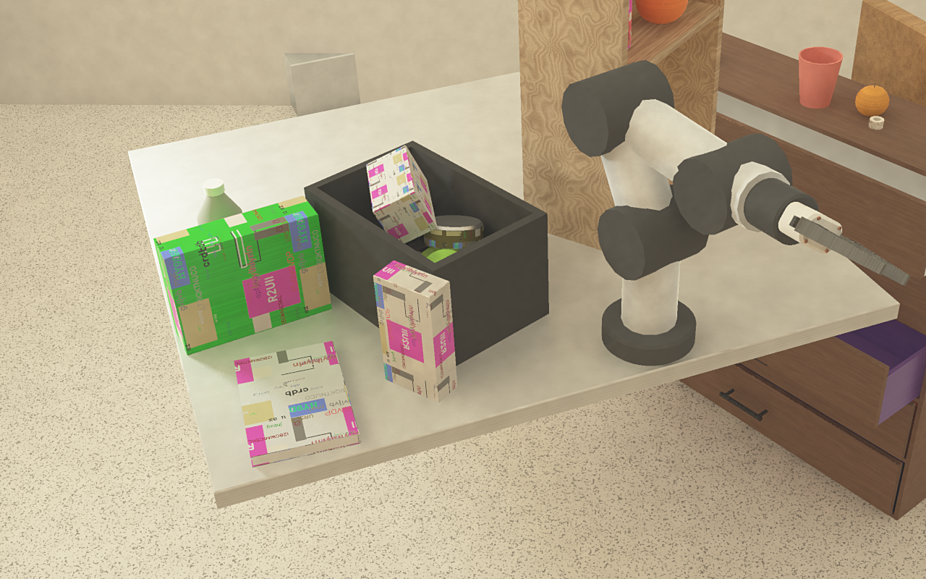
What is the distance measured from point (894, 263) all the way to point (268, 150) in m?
1.141

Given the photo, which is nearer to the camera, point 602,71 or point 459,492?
point 602,71

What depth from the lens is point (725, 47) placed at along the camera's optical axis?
2.513 metres

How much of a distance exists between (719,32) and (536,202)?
40.3 centimetres

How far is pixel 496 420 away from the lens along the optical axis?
5.048 feet

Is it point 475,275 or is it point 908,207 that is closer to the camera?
point 475,275

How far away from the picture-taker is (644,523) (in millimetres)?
2478

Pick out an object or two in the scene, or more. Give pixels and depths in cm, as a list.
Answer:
- can (454, 232): 164.7 cm

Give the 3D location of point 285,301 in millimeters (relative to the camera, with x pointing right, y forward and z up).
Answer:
(-256, 1700, -17)

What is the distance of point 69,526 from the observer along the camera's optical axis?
2563 millimetres

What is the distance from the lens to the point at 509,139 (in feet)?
7.052

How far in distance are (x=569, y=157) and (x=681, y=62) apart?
319 mm

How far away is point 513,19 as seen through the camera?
391.6 centimetres

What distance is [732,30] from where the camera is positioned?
3.847 m

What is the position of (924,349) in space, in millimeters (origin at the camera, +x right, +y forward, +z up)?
(863, 2205, -112)

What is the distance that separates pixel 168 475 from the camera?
8.787 feet

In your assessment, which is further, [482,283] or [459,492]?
[459,492]

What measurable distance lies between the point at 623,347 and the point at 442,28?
2575 mm
